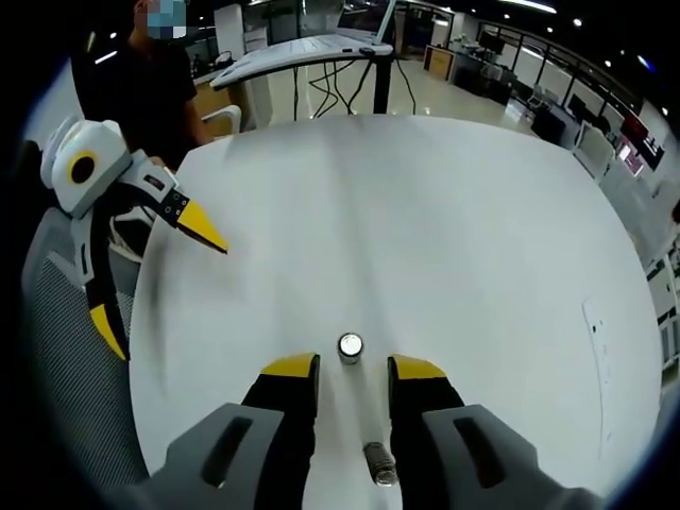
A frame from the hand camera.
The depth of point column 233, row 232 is 22.5 cm.
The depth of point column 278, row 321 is 17.8 cm.
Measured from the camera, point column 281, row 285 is 19.5 cm away.
